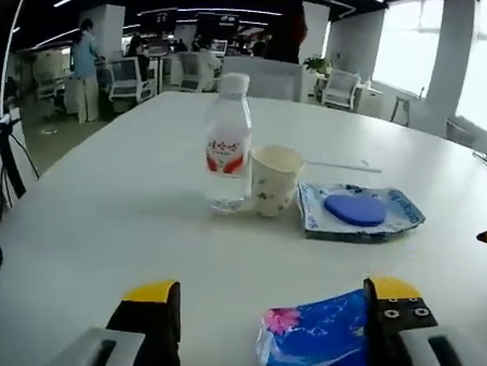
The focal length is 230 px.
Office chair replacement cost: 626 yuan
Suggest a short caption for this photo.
Items on a white office table
please estimate depth for the bottle located at <229, 143>
(Unit: metres) Return JSON.
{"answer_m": 0.246}
How long is the cup located at <275, 179> from one end to the other in metres? Return JSON.
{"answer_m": 0.096}
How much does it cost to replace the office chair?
626 yuan
the depth at the blue packet located at <316, 356> in metres? Return JSON.
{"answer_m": 0.128}
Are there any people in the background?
Yes, there are.
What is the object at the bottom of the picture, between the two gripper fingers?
It is a shiny blue packet with a pink flower design on it.
How far apart, point to point, are the object located at <83, 229> and the bottle located at <229, 143> in metres? Return JSON.
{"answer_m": 0.231}
